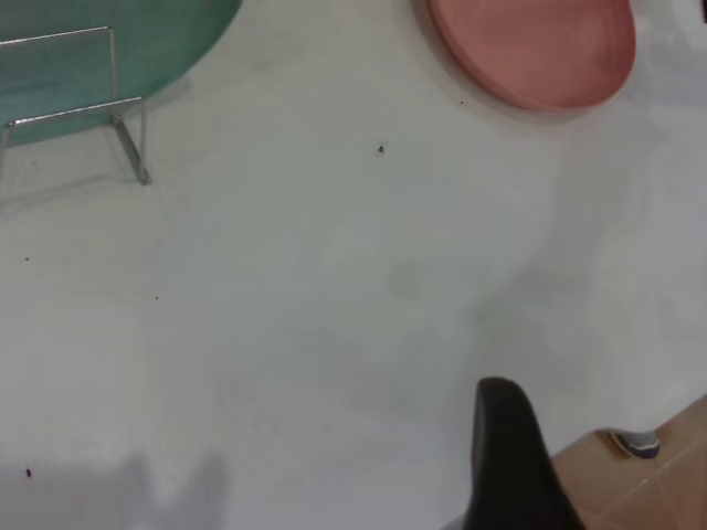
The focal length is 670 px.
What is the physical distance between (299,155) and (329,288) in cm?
9.1

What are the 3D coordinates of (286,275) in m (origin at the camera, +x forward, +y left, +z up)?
(0.416, 0.046, -0.001)

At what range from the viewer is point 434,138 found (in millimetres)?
488

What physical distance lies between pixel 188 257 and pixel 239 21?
16.7 centimetres

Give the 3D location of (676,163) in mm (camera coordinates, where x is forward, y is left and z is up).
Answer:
(586, -271, 94)

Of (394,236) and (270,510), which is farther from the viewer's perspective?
(394,236)

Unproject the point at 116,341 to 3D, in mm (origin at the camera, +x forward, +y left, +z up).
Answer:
(367, 132, -37)

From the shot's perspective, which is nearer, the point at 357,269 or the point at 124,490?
the point at 124,490

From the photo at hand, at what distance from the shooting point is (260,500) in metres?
0.375

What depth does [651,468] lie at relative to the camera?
137.8 cm

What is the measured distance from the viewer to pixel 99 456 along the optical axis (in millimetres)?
349

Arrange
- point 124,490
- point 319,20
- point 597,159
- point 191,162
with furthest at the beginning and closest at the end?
point 597,159 → point 319,20 → point 191,162 → point 124,490

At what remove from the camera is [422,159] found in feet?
1.573

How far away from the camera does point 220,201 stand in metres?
0.411

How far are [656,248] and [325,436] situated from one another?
321 mm

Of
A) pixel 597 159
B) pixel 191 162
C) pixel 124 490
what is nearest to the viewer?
pixel 124 490

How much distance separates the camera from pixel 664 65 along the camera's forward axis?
2.015 ft

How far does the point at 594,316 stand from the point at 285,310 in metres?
0.239

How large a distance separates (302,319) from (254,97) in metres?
0.148

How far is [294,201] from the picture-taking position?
0.431 m

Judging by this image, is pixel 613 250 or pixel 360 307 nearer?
pixel 360 307

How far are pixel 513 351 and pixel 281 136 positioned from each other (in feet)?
0.702

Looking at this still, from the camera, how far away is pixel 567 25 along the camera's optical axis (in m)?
0.565
